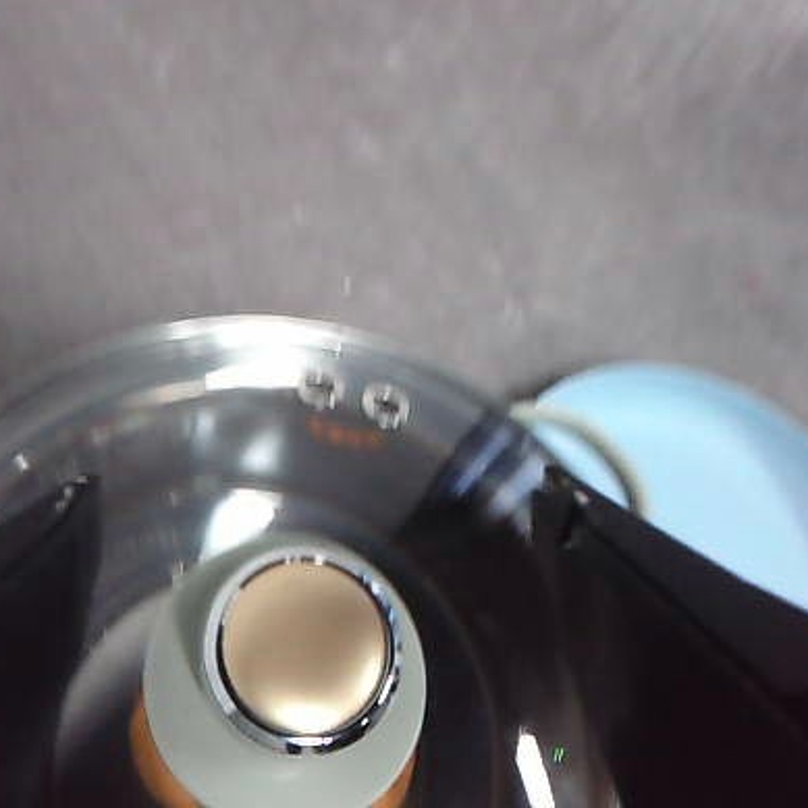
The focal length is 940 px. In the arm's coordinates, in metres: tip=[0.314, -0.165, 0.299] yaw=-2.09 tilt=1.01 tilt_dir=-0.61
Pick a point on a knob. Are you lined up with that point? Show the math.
Knob: pixel (306, 649)
Going straight down, the gripper lands at: (260, 686)
Offset right in the image ≈ 0.009 m
Offset up in the image ≈ 0.009 m
Image right, in the arm's axes = (cos(yaw), sin(yaw)) = (cos(-2.09), sin(-2.09)) = (-0.496, -0.868)
Image up, in the arm's axes = (-sin(yaw), cos(yaw)) = (0.868, -0.496)
Move = offset right × image right + offset up × image up = 0.009 × (-0.496, -0.868) + 0.009 × (0.868, -0.496) = (0.003, -0.012) m
Target = tip + move = (0.314, -0.165) + (0.003, -0.012) = (0.317, -0.177) m
Distance to move = √(0.003² + (-0.012)²) = 0.012 m
Lined up (within 0.02 m)? 0.012 < 0.02, so yes
